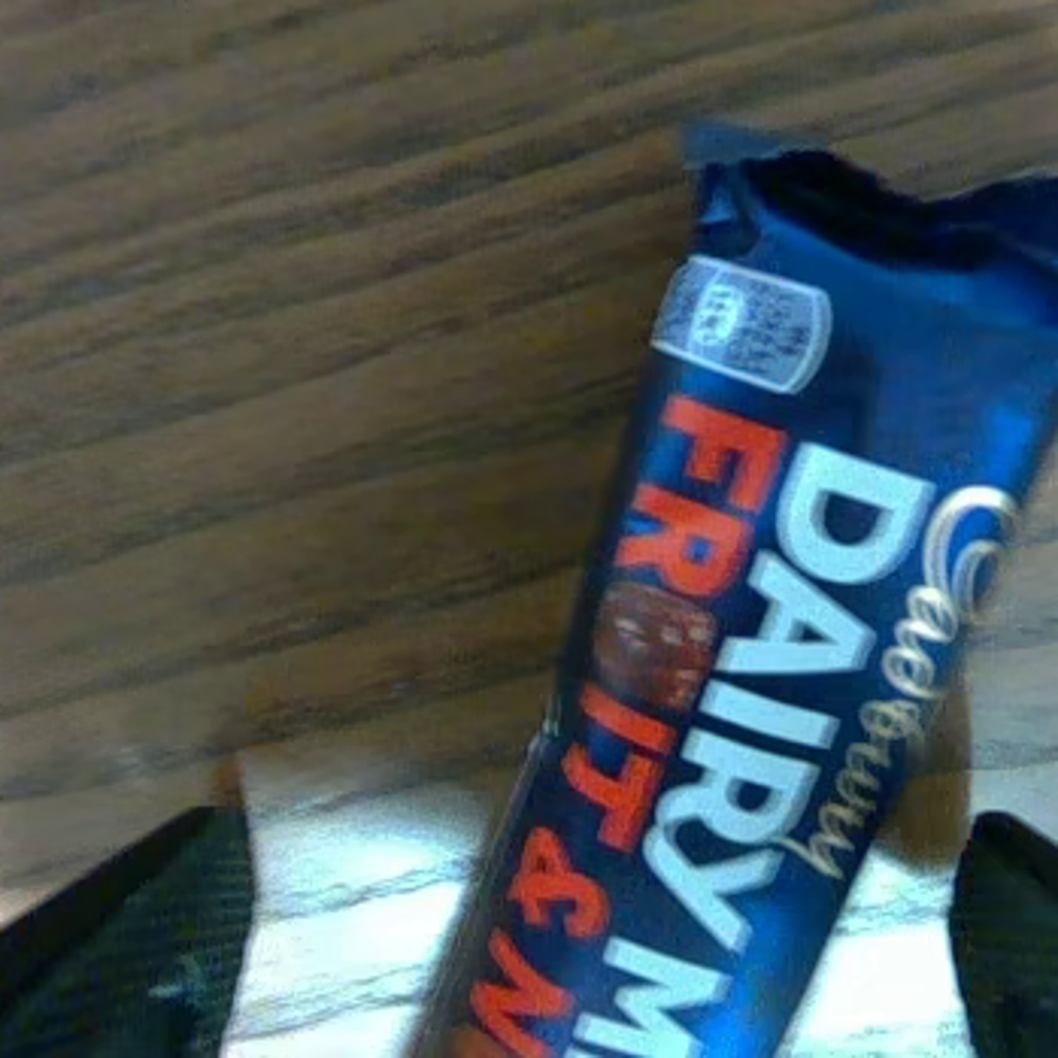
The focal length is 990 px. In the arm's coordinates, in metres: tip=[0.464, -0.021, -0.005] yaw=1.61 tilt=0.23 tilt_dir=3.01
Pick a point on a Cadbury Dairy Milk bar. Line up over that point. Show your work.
Cadbury Dairy Milk bar: pixel (883, 328)
Spot straight below the gripper: (583, 861)
Offset right in the picture ≈ 0.020 m
Offset up in the picture ≈ 0.051 m
Picture right, in the arm's axes = (cos(yaw), sin(yaw)) = (cos(1.61), sin(1.61)) = (-0.039, 0.999)
Picture up, in the arm's axes = (-sin(yaw), cos(yaw)) = (-0.999, -0.039)
Move = offset right × picture right + offset up × picture up = 0.020 × (-0.039, 0.999) + 0.051 × (-0.999, -0.039) = (-0.052, 0.018) m
New position = tip + move = (0.464, -0.021) + (-0.052, 0.018) = (0.412, -0.003) m
Distance to move = √((-0.052)² + 0.018²) = 0.055 m
Lined up before moving (within 0.02 m)? 0.055 ≥ 0.02, so no
